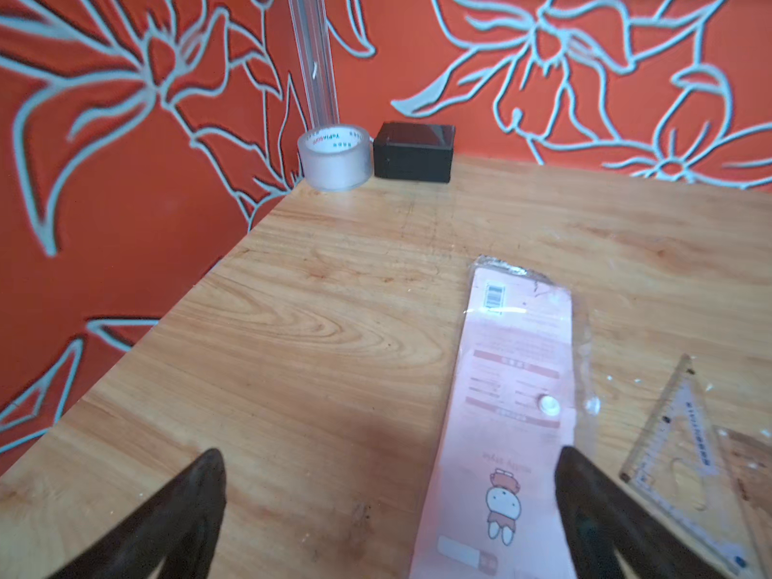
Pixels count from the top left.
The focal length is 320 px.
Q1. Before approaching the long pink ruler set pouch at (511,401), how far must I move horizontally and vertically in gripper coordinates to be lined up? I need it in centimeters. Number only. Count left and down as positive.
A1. (-8.2, 7.6)

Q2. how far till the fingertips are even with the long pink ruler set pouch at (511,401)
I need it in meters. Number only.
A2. 0.096

